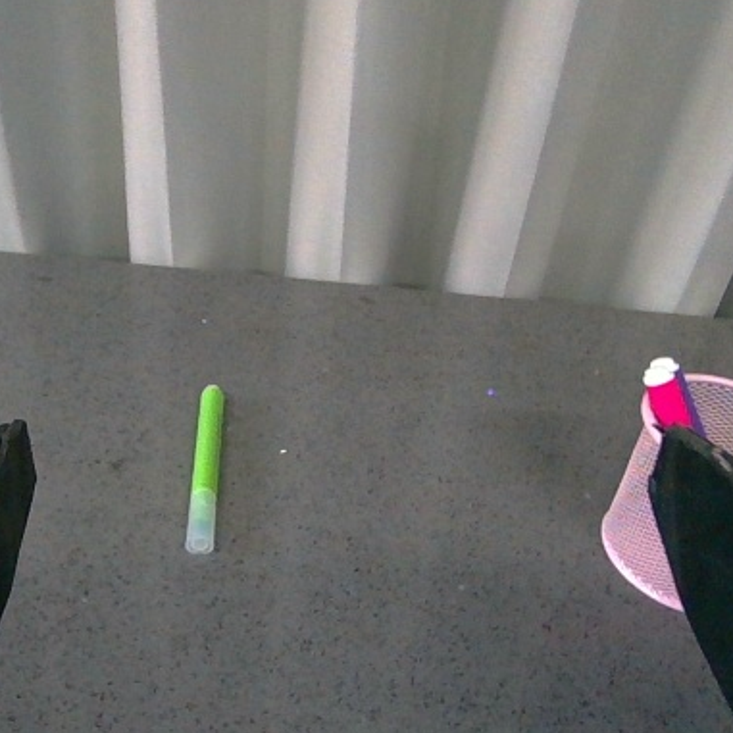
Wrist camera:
| the lime-green marker alignment move from the gripper's centerline | left: 1.8 inches; down: 10.3 inches |
| forward distance from fingertips along the gripper's pointing direction to the lime-green marker | 10.0 inches |
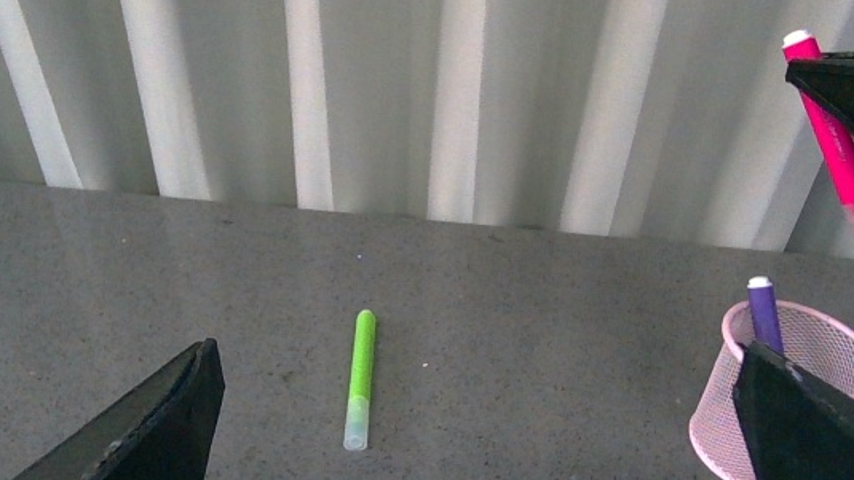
| the lime-green marker alignment move from the gripper's centerline | left: 1.9 inches; down: 10.3 inches |
| forward distance from fingertips along the gripper's pointing direction to the purple pen at 760,287 | 10.0 inches |
